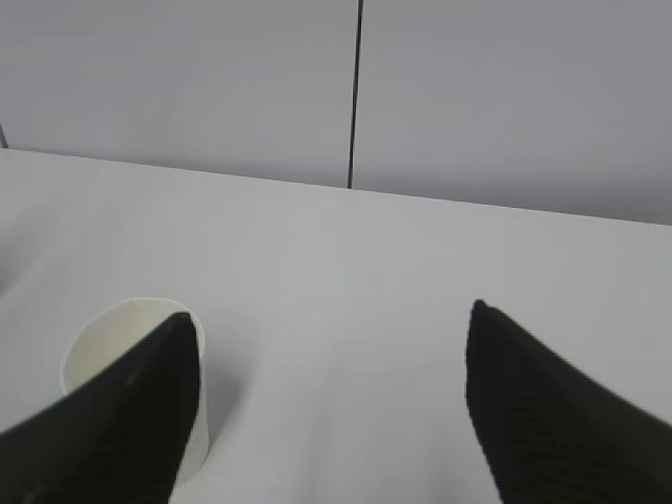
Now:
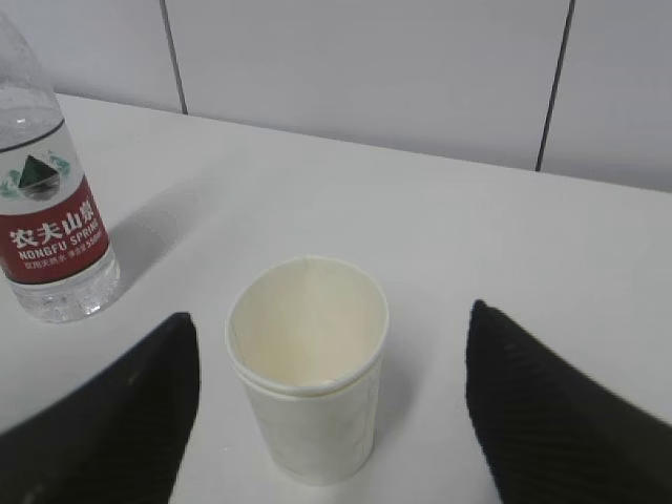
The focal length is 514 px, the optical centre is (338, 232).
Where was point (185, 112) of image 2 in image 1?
[5, 146]
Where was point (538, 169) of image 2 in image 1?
[349, 186]
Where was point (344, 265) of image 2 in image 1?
[168, 301]
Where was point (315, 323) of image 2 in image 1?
hidden
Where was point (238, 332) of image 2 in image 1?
[74, 374]
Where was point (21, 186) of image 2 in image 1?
out of view
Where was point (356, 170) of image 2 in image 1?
[190, 197]
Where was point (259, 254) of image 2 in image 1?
[98, 290]
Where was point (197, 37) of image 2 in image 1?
[12, 72]
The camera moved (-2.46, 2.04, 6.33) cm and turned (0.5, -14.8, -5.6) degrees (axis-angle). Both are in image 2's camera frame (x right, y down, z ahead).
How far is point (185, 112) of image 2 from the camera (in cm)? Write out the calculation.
In image 1: (5, 146)
Lens distortion: small
With the camera's turn undone = (5, 146) rotated by (-0.5, 14.8, 5.6) degrees = (178, 138)
Parallax in y = 138 - 112 = 26 px
Pixels from centre = 138 - 232 = -94 px
Depth = (focal length * move down - pixels from centre * move ahead) / parallax = (514 * 2.04 - (-94) * 6.33) / 26 = (1048.56 - (-595.02)) / 26 = 1643.58 / 26 = 63.2 cm
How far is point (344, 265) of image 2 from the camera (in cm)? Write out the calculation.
In image 1: (168, 301)
Lens distortion: small
With the camera's turn undone = (168, 301) rotated by (-0.5, 14.8, 5.6) degrees = (301, 292)
Parallax in x = 301 - 344 = -43 px
Pixels from centre = 301 - 338 = -37 px
Depth = (focal length * move right - pixels from centre * move ahead) / parallax = (514 * (-2.46) - (-37) * 6.33) / (-43) = (-1264.44 - (-234.21)) / (-43) = -1030.23 / (-43) = 24.0 cm
